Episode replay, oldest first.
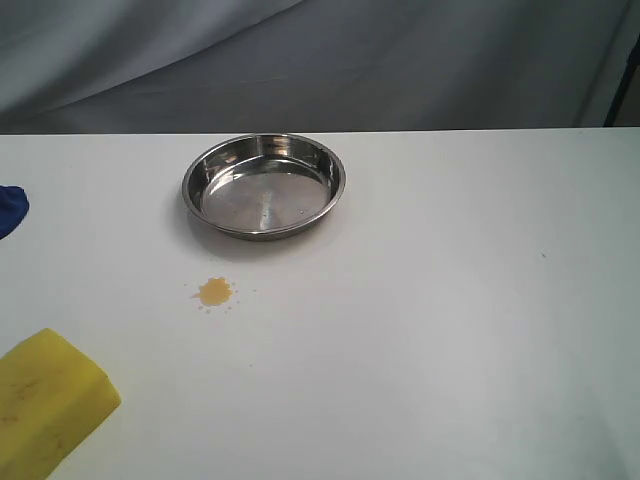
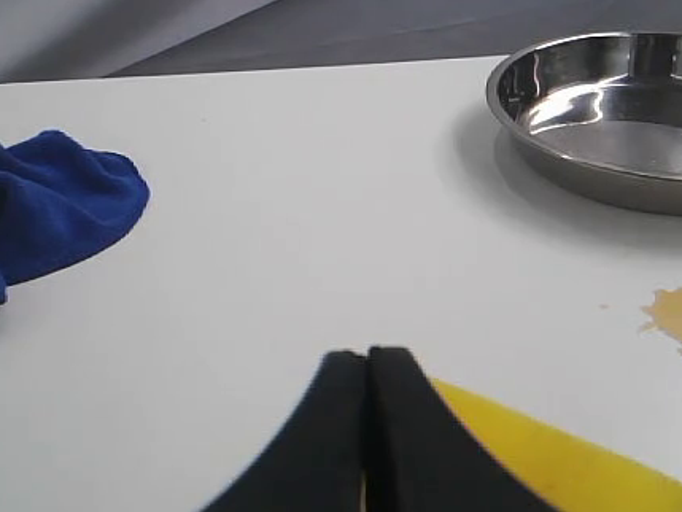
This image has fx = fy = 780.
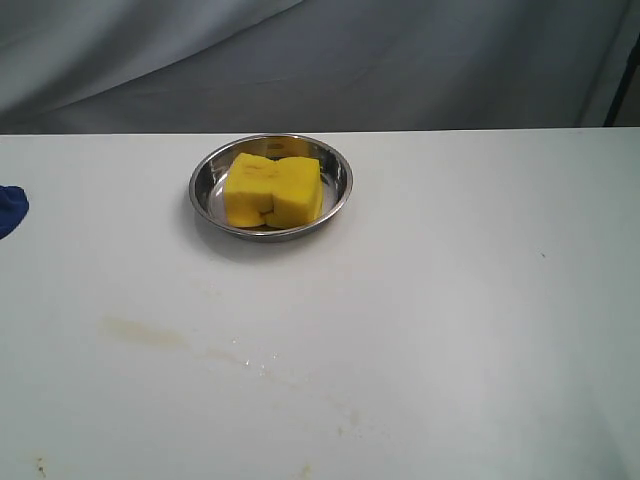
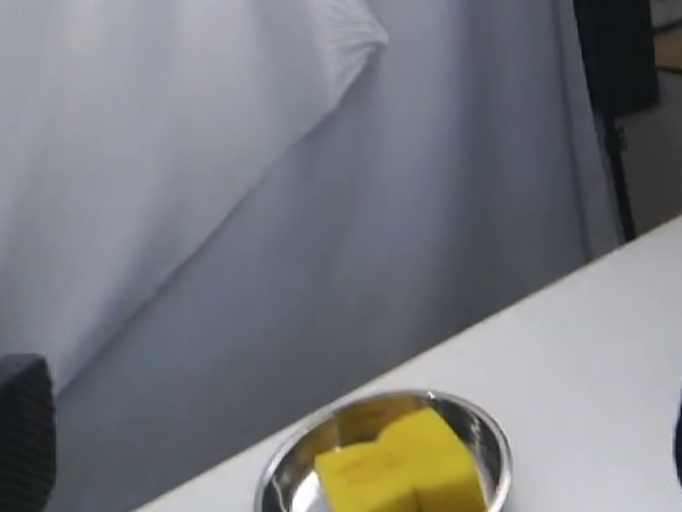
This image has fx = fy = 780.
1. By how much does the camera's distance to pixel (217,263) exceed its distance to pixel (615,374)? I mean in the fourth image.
About 46.5 centimeters
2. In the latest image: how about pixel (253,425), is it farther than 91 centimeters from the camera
Yes
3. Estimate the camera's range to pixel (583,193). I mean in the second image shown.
About 48.2 centimeters
